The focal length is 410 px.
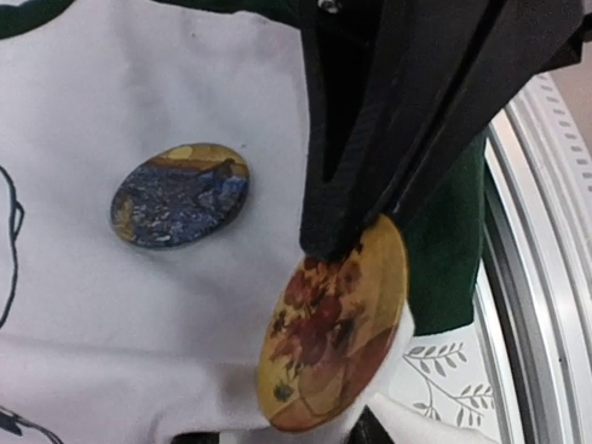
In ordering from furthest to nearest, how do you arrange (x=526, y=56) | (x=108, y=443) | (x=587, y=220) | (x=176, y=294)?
(x=587, y=220) → (x=176, y=294) → (x=108, y=443) → (x=526, y=56)

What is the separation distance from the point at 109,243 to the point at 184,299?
0.109 feet

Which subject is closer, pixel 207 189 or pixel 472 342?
pixel 207 189

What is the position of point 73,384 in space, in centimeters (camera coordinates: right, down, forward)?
(-6.8, 5.0, 10.7)

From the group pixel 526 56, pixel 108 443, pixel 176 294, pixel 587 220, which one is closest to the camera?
pixel 526 56

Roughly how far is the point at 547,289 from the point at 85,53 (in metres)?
0.266

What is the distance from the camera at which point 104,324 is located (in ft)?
0.404

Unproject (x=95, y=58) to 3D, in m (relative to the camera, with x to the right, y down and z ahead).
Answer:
(-0.091, -0.074, 0.163)

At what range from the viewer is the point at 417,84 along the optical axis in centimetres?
6.5

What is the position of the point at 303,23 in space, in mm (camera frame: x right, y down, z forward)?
(2, -53, 101)

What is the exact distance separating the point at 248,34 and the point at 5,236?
14.5cm

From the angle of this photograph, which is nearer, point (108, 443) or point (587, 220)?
point (108, 443)

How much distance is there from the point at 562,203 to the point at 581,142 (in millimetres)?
80

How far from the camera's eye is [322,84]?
0.299 feet

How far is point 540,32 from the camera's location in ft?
0.216

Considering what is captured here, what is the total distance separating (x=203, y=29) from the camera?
185 millimetres

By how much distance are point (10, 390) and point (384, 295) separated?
11.9 centimetres

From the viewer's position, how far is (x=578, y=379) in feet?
0.603

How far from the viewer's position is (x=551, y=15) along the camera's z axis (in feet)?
0.213

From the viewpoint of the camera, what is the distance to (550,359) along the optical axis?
0.184m

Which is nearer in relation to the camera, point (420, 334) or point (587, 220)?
point (420, 334)

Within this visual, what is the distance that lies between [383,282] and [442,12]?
46 mm

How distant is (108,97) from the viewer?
0.158 meters
